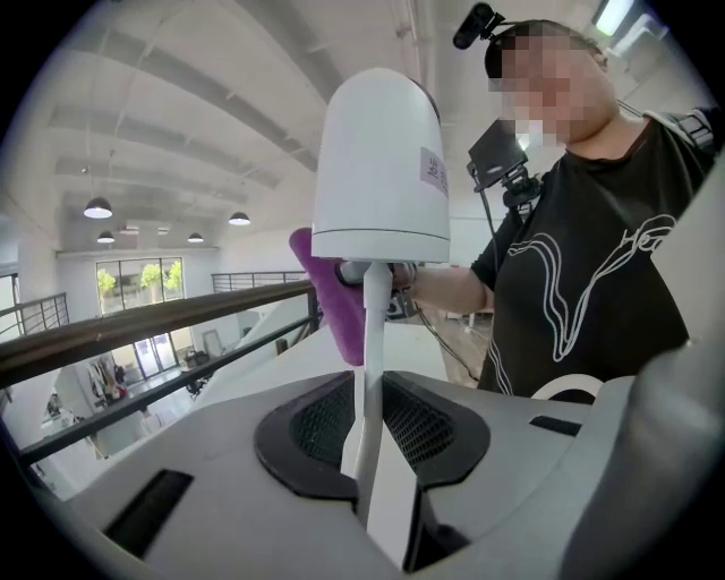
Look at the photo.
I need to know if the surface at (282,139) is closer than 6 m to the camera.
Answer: yes
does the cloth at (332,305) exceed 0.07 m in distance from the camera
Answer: yes
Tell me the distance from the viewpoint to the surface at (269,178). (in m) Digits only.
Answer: 4.20
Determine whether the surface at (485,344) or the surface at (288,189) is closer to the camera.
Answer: surface at (485,344)
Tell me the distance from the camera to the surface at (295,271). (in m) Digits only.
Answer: 5.20
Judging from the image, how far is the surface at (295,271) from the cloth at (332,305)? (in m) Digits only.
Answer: 5.56
